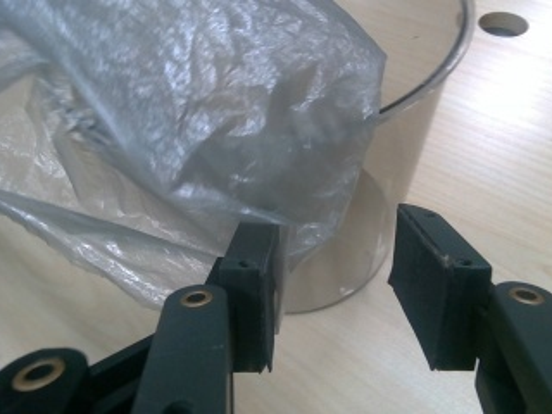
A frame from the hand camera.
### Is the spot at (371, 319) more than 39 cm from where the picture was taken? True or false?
false

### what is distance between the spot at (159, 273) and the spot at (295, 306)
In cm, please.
11.2 cm

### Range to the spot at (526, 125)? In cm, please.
29.9 cm

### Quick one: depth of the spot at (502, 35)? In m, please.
0.380 m

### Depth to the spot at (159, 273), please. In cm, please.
13.4 cm

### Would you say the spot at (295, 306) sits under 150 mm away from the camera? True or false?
false

